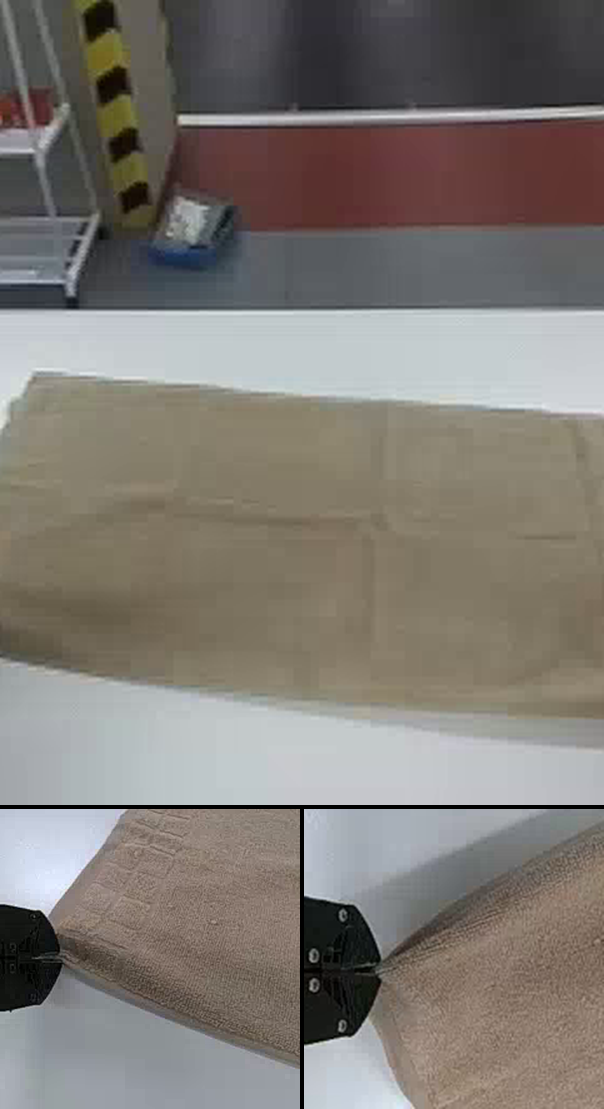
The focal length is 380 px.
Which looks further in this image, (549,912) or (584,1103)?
(584,1103)

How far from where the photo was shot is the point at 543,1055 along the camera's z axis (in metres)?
0.283

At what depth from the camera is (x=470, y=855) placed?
261 millimetres

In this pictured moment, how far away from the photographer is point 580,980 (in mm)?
270

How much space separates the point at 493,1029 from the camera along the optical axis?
0.910 feet

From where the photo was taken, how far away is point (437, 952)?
0.852 feet

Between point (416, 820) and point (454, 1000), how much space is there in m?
0.123

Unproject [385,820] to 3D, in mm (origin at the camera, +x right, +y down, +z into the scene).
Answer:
(-43, -89, 253)

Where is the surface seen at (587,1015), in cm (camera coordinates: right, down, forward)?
(10.1, 4.3, 27.5)

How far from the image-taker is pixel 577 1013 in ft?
0.902

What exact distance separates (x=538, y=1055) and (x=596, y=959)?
3.36 inches

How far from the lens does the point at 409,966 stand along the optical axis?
263 millimetres

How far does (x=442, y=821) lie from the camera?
254 mm

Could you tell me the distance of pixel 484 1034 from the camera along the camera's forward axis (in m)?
0.278

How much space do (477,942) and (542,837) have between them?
8.7 cm

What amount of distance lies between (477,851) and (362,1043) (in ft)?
0.530

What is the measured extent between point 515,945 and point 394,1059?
12.4 centimetres

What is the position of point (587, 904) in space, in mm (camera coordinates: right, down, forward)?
(92, -38, 252)

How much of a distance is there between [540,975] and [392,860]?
129 mm
